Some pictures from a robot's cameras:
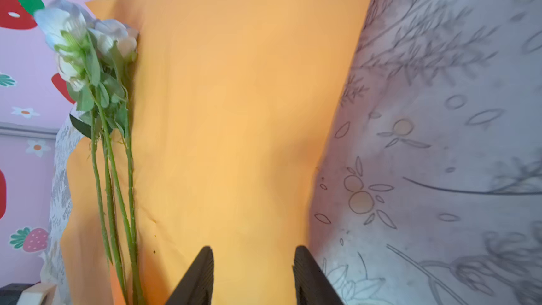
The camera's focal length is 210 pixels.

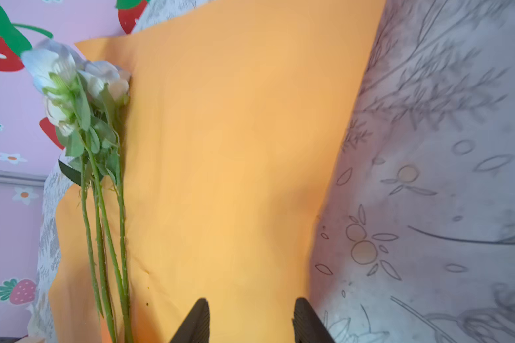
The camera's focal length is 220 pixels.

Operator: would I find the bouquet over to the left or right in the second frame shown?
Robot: Left.
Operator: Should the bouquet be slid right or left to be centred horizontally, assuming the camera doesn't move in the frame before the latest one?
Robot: Right.
